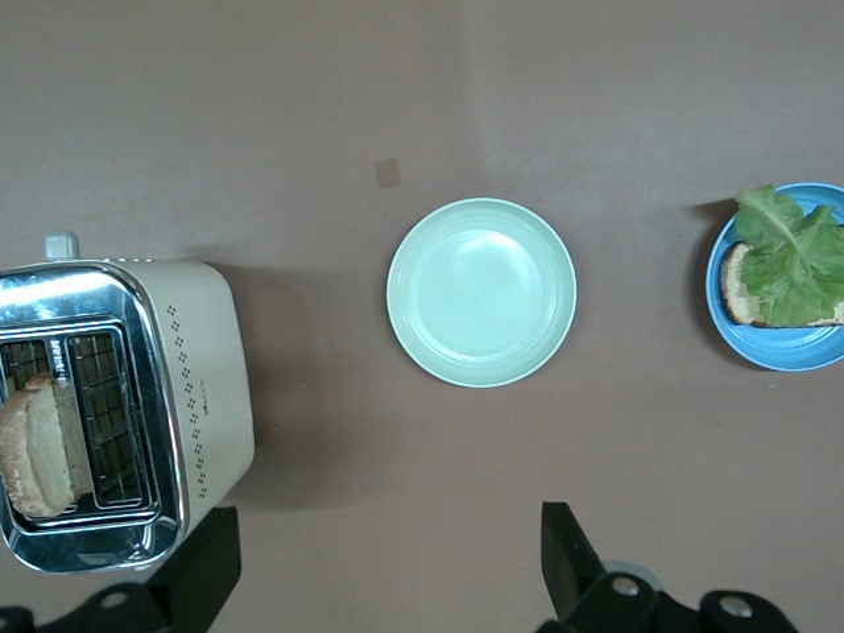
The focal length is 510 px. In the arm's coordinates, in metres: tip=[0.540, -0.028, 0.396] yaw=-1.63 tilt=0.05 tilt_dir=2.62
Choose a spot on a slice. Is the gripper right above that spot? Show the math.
Slice: at (45, 468)
Going straight down, the gripper lands at: (424, 331)
Offset right in the picture ≈ -0.274 m
Offset up in the picture ≈ -0.065 m
Picture right, in the arm's axes = (cos(yaw), sin(yaw)) = (cos(-1.63), sin(-1.63)) = (-0.059, -0.998)
Picture up, in the arm's axes = (-sin(yaw), cos(yaw)) = (0.998, -0.059)
Move = offset right × picture right + offset up × picture up = -0.274 × (-0.059, -0.998) + (-0.065) × (0.998, -0.059) = (-0.049, 0.277) m
Goal = tip + move = (0.540, -0.028) + (-0.049, 0.277) = (0.491, 0.249) m
Length of the move = √((-0.049)² + 0.277²) = 0.281 m
Lined up (within 0.02 m)? 0.281 ≥ 0.02, so no
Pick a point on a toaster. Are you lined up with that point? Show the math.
Toaster: at (139, 335)
Going straight down, the gripper lands at: (424, 331)
Offset right in the picture ≈ -0.213 m
Offset up in the picture ≈ 0.026 m
Picture right, in the arm's axes = (cos(yaw), sin(yaw)) = (cos(-1.63), sin(-1.63)) = (-0.059, -0.998)
Picture up, in the arm's axes = (-sin(yaw), cos(yaw)) = (0.998, -0.059)
Move = offset right × picture right + offset up × picture up = -0.213 × (-0.059, -0.998) + 0.026 × (0.998, -0.059) = (0.039, 0.211) m
Goal = tip + move = (0.540, -0.028) + (0.039, 0.211) = (0.579, 0.183) m
Length of the move = √(0.039² + 0.211²) = 0.215 m
Lined up (within 0.02 m)? 0.215 ≥ 0.02, so no
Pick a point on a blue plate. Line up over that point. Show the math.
Blue plate: at (482, 289)
Going straight down, the gripper lands at: (424, 331)
Offset right in the picture ≈ 0.062 m
Offset up in the picture ≈ 0.045 m
Picture right, in the arm's axes = (cos(yaw), sin(yaw)) = (cos(-1.63), sin(-1.63)) = (-0.059, -0.998)
Picture up, in the arm's axes = (-sin(yaw), cos(yaw)) = (0.998, -0.059)
Move = offset right × picture right + offset up × picture up = 0.062 × (-0.059, -0.998) + 0.045 × (0.998, -0.059) = (0.041, -0.065) m
Goal = tip + move = (0.540, -0.028) + (0.041, -0.065) = (0.581, -0.093) m
Length of the move = √(0.041² + (-0.065)²) = 0.077 m
Lined up already (within 0.02 m)? 0.077 ≥ 0.02, so no
